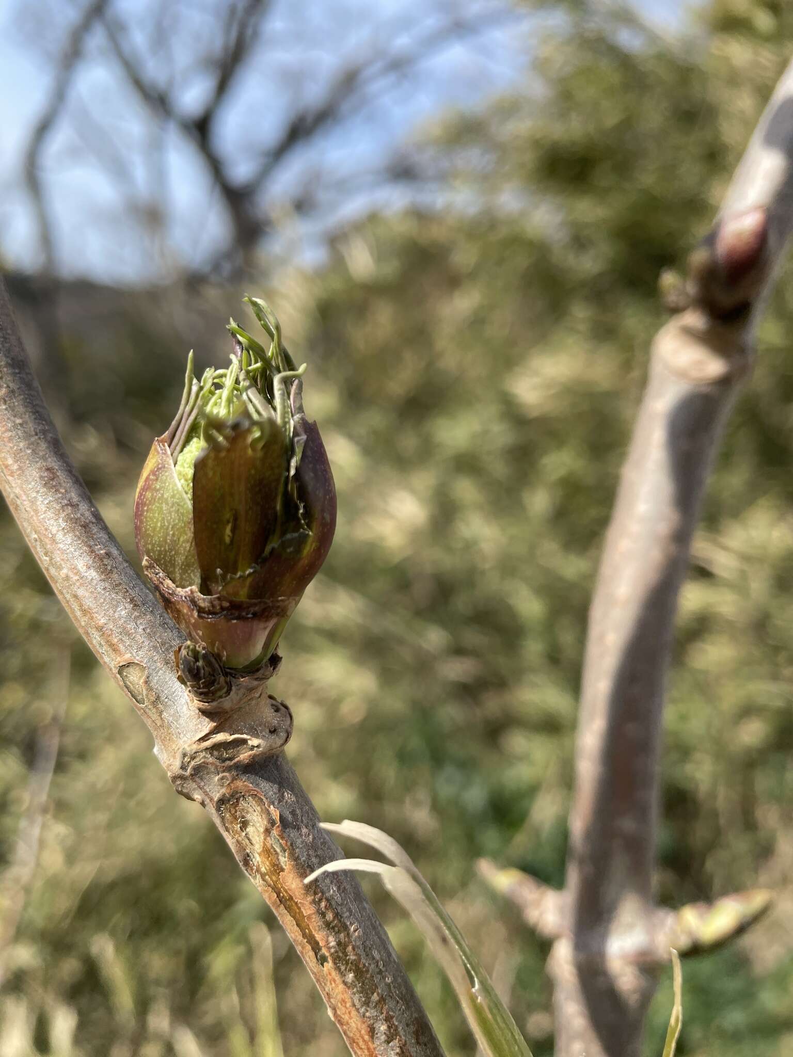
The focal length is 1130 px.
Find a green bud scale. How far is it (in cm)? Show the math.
Pixel: (236, 501)
Edge pixels: (223, 663), (255, 298)
Size in the image = sqrt((255 - 223)^2 + (663 - 298)^2) = 366 px
True size: about 2.8 cm
Depth = focal length * true size / size in the image = 1130 * 2.8 / 366 = 8.6 cm
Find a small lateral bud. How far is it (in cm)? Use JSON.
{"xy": [741, 243], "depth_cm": 11.3}
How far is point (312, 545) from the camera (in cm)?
8.7
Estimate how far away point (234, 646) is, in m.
0.088
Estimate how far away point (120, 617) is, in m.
0.089
